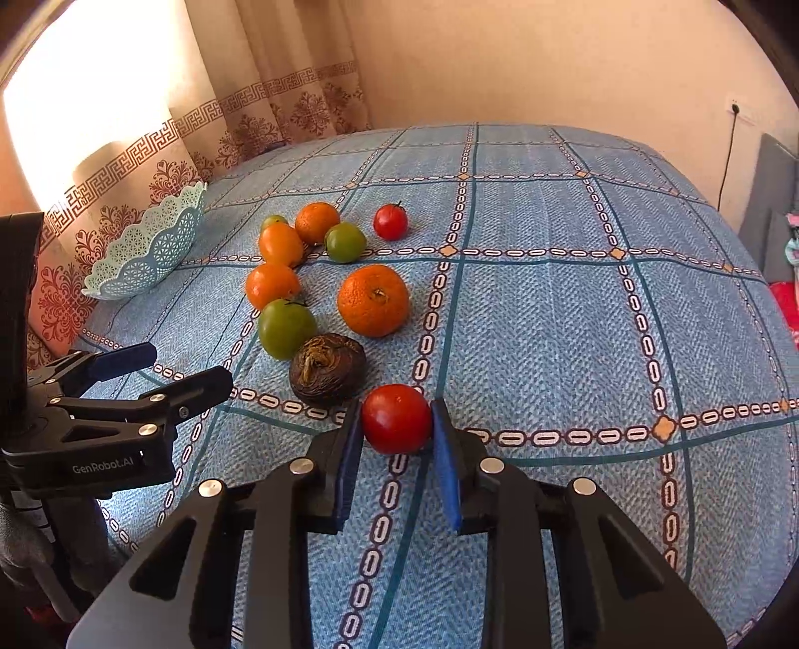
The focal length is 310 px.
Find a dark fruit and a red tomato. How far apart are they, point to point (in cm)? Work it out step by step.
Dark fruit: at (328, 368), depth ≈ 14.3 cm
Red tomato: at (395, 415), depth ≈ 10.7 cm
Difference across the image ≈ 3.4 cm
Depth difference = 14.3 − 10.7 = 3.6 cm
Straight-line distance = √(difference across the image² + depth difference²) = √(3.4² + 3.6²) = 5.0 cm
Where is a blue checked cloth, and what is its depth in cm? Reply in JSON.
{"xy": [592, 323], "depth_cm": 14.8}
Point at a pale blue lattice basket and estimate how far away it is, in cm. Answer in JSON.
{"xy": [151, 246], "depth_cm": 22.4}
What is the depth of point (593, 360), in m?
0.135
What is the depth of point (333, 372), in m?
0.143
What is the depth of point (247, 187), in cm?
40.1
